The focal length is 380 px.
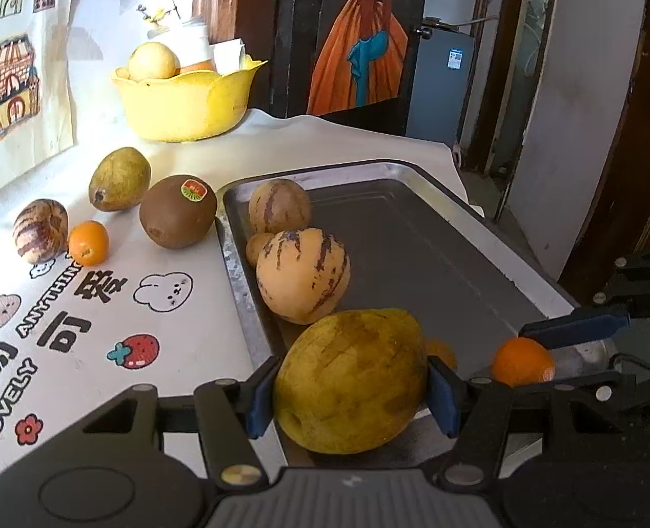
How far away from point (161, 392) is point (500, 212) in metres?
1.757

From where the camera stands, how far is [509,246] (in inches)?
10.25

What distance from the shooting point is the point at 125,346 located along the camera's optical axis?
190mm

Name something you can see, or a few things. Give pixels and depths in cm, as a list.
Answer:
- yellow plastic bowl [191, 104]: 40.2 cm
- rectangular grey metal tray [430, 244]: 28.6 cm
- dark striped round fruit [39, 231]: 21.9 cm
- green-brown pear [120, 180]: 28.3 cm
- pale yellow fruit [153, 61]: 34.9 cm
- counter [93, 327]: 19.8 cm

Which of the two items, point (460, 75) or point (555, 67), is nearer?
point (555, 67)

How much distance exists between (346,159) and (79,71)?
0.372 meters

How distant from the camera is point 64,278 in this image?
0.758 ft

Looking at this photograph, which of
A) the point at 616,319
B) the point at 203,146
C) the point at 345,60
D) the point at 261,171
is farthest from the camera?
the point at 345,60

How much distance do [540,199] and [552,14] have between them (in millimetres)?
809

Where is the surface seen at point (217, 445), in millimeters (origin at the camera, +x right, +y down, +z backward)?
(-23, 37, -70)

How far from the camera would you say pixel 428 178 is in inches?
13.64

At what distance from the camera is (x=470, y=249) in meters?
0.280

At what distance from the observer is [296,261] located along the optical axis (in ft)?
0.631

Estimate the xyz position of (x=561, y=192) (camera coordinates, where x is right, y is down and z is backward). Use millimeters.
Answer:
(789, -249, -1087)

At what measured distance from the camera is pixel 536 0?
1.580 metres

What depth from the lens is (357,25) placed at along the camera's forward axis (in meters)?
0.889

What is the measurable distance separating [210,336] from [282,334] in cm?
4.1

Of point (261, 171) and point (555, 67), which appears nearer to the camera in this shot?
point (261, 171)
